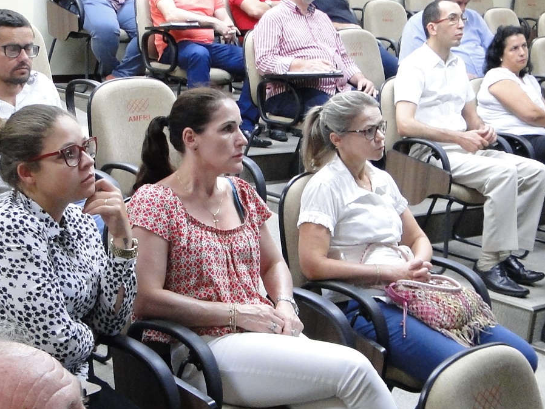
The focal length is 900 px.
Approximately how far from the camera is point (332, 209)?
276cm

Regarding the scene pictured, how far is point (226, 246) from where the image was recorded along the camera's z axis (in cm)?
238

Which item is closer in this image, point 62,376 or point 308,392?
point 62,376

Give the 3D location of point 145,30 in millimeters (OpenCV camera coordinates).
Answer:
(-706, -963, 5014)

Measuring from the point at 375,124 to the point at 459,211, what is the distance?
1.88m

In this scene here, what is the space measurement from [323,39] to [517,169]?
1.44 meters

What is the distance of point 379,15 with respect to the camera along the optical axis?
692 cm

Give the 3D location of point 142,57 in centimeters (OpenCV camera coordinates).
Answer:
(-74, -83, 512)

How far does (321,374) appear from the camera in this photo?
2112mm

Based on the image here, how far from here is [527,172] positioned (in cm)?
406

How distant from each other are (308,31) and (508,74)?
1058 millimetres

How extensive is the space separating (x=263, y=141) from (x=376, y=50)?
117cm

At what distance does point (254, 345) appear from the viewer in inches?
84.7

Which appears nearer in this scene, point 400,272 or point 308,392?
point 308,392

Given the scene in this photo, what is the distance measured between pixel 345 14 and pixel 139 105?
3.24 m

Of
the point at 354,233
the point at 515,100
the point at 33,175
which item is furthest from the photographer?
the point at 515,100

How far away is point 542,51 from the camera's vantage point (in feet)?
22.1

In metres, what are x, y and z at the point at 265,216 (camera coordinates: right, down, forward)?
(-0.02, 0.04, 2.56)

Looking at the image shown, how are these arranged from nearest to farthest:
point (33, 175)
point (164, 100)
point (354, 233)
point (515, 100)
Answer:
point (33, 175) < point (354, 233) < point (164, 100) < point (515, 100)

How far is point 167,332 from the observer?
215cm

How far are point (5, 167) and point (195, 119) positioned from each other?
2.09 feet

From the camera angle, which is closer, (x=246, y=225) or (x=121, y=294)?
(x=121, y=294)

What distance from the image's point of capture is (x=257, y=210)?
254 cm
